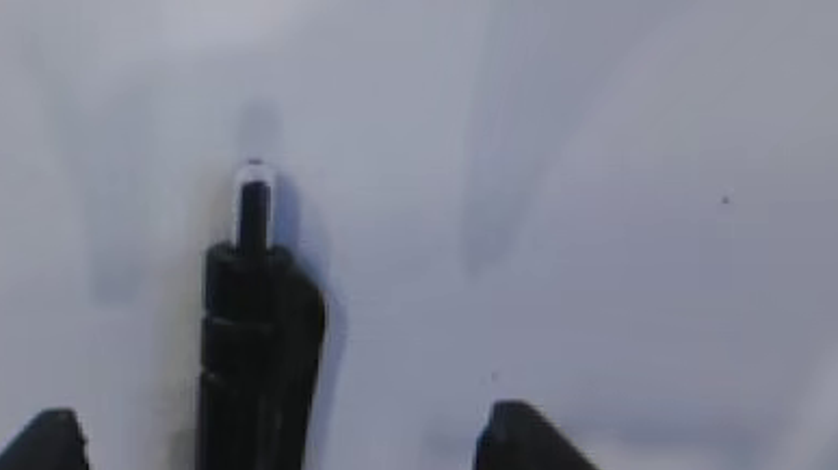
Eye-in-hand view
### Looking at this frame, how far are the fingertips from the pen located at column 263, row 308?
~2cm.

